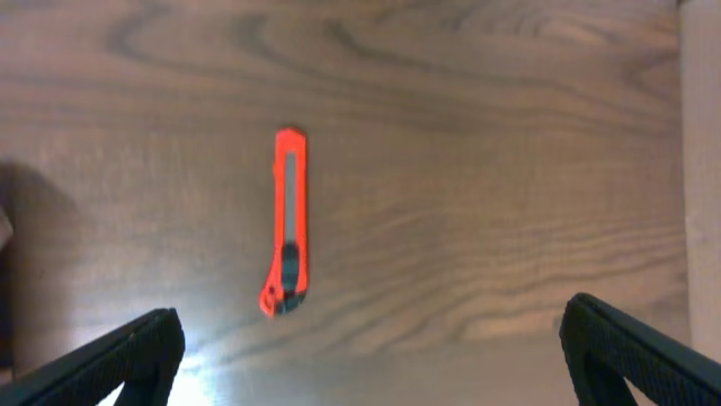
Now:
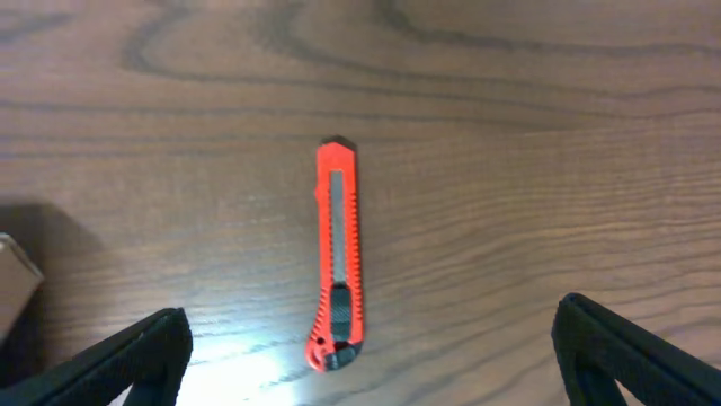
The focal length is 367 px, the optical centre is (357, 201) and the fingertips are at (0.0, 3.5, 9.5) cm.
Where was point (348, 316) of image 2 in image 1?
[296, 270]
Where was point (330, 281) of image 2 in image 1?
[282, 241]
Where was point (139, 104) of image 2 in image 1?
[120, 84]
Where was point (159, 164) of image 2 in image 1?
[136, 137]
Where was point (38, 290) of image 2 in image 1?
[9, 243]
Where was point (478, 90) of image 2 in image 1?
[401, 98]
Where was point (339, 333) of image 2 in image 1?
[288, 284]
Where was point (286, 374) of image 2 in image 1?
[241, 319]
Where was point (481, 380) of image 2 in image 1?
[398, 324]
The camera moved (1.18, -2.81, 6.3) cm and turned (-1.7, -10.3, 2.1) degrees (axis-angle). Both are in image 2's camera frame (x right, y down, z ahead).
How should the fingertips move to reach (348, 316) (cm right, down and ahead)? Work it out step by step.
In image 1: (296, 270)
Lens distortion: small
Corrected for the turn = (296, 270) rotated by (1.7, 10.3, -2.1) degrees = (365, 259)
Disparity in y = 259 − 316 = -57 px
Pixels from centre = 259 − 201 = 58 px
Depth = (focal length × move down − pixels from centre × move ahead) / disparity = (367 × (-2.81) − 58 × 6.3) / (-57) = (-1031.27 − 365.4) / (-57) = -1396.67 / (-57) = 24.5 cm
Right of the camera = (x − centre x) × depth / focal length = (348 − 357) × 24.5 / 367 = -0.6 cm
Down from the camera = (y − centre y) × depth / focal length = (316 − 201) × 24.5 / 367 = 7.7 cm
From the fingertips = (right, down, depth) − fingertips = (-0.6, 7.7, 24.5) − (0.0, 3.5, 9.5) = (-0.6, 4.2, 15.0) cm
Would closing now pinch that exact spot? no
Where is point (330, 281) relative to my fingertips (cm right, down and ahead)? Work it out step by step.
In image 1: (282, 241)
Lens distortion: small
Corrected for the turn = (282, 241) rotated by (1.7, 10.3, -2.1) degrees = (350, 231)
Disparity in y = 231 − 281 = -50 px
Pixels from centre = 231 − 201 = 30 px
Depth = (focal length × move down − pixels from centre × move ahead) / disparity = (367 × (-2.81) − 30 × 6.3) / (-50) = (-1031.27 − 189) / (-50) = -1220.27 / (-50) = 24.4 cm
Right of the camera = (x − centre x) × depth / focal length = (330 − 357) × 24.4 / 367 = -1.8 cm
Down from the camera = (y − centre y) × depth / focal length = (281 − 201) × 24.4 / 367 = 5.3 cm
From the fingertips = (right, down, depth) − fingertips = (-1.8, 5.3, 24.4) − (0.0, 3.5, 9.5) = (-1.8, 1.8, 14.9) cm
Would closing now pinch that exact spot? no
